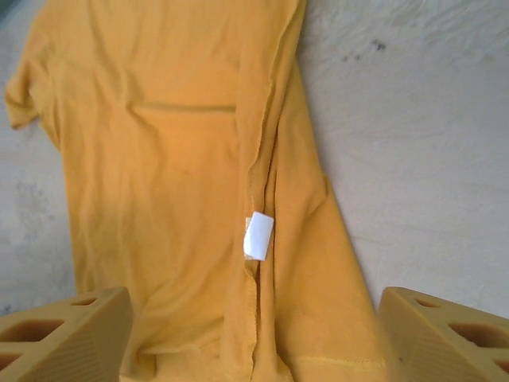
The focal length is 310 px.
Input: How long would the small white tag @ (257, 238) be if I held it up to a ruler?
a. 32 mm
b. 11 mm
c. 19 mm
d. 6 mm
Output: a
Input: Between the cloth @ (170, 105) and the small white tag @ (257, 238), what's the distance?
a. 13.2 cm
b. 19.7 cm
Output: b
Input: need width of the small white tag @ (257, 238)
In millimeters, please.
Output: 18 mm
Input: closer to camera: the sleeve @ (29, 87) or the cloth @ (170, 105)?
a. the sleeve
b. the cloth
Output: b
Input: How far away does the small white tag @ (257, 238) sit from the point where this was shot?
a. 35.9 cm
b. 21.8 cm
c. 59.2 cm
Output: b
